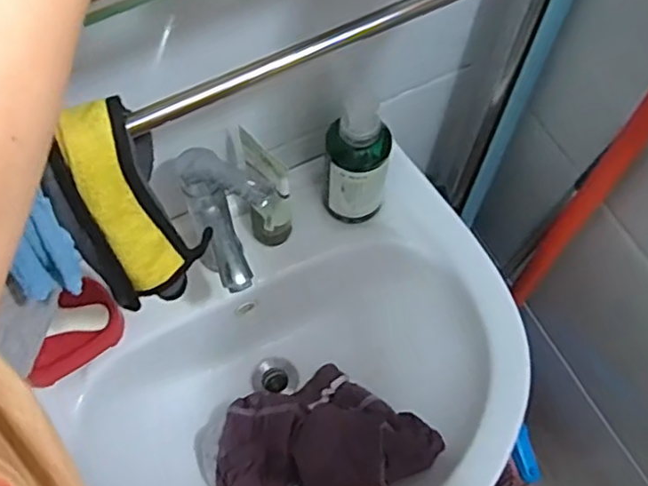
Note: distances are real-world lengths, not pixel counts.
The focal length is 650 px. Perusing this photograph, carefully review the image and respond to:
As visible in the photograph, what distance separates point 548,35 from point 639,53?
8.6cm

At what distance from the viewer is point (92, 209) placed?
1.375 feet

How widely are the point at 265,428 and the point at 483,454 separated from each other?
247mm

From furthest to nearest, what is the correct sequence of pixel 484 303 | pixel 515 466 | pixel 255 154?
pixel 515 466, pixel 484 303, pixel 255 154

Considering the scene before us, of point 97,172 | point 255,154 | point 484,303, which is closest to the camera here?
point 97,172

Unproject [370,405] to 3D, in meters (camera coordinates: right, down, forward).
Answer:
(0.056, 0.204, 0.811)

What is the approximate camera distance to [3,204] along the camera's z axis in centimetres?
20.9

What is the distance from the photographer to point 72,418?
70.6 cm

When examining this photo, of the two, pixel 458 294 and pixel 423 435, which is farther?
pixel 458 294

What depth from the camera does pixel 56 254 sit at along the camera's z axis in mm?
426

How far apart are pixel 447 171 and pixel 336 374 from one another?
370mm

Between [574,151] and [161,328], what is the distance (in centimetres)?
52.7

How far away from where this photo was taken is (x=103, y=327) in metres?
0.731

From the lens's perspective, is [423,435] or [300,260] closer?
[423,435]

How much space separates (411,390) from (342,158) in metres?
0.316

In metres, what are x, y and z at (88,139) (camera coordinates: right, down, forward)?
(-0.145, -0.063, 0.394)

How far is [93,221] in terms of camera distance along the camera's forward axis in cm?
43.0

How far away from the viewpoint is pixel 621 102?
719mm

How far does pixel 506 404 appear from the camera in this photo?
2.306 feet

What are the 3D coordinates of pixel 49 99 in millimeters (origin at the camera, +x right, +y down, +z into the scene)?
(-92, -47, 214)

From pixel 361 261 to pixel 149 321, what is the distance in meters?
0.278

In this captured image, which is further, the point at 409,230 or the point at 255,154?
the point at 409,230

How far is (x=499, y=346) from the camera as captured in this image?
73.9cm
